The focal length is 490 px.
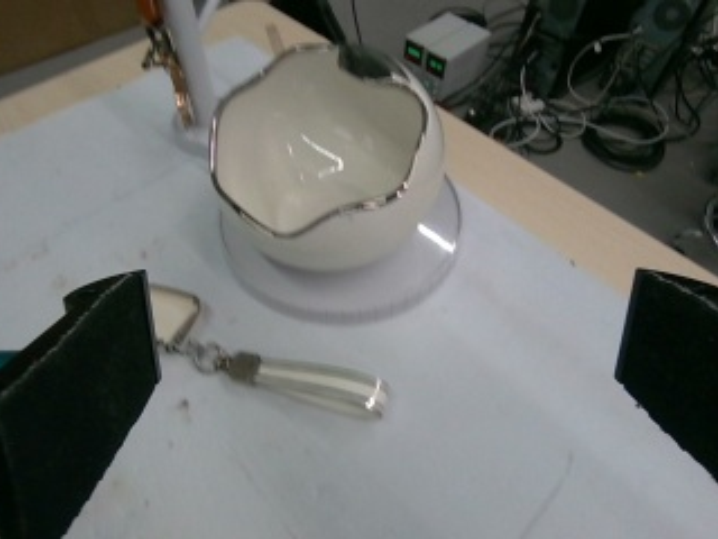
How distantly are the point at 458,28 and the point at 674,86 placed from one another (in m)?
0.707

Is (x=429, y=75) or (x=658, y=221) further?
(x=429, y=75)

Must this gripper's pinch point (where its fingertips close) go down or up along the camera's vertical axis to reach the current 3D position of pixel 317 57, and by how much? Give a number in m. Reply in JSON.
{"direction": "up", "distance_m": 0.133}

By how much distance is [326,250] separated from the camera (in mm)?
252

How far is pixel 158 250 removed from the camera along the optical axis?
12.94 inches

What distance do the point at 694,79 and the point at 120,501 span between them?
6.361ft

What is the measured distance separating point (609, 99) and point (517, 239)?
4.518 feet

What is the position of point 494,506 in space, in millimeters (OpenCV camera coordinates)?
(67, 118, 245)

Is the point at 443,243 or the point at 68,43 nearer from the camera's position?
the point at 443,243

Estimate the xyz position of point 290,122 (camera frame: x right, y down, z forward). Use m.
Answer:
(-0.045, -0.097, 0.319)

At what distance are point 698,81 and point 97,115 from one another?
5.955ft

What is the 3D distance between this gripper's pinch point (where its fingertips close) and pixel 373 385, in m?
0.160

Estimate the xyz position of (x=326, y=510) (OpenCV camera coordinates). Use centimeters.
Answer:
(-1.6, 11.9, 24.0)

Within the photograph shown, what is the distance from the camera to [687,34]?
133.7cm

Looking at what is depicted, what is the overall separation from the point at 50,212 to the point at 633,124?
1541mm

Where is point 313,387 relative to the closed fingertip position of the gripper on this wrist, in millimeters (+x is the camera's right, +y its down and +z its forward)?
(-29, 59, 155)

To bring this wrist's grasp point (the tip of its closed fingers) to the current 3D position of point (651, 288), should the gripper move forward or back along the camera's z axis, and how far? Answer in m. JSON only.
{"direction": "back", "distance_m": 0.026}

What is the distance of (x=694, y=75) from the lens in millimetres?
1609

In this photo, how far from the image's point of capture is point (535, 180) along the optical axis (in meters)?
0.407

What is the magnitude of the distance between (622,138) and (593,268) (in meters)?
1.240

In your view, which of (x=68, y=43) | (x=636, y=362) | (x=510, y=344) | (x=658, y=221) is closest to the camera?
(x=636, y=362)

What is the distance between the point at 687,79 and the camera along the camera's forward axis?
1594 mm

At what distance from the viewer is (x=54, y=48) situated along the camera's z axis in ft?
5.146

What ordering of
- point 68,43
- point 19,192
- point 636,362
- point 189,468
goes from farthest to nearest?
1. point 68,43
2. point 19,192
3. point 189,468
4. point 636,362

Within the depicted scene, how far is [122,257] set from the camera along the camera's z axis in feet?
1.064

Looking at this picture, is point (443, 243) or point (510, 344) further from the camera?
point (443, 243)

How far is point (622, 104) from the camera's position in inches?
57.89
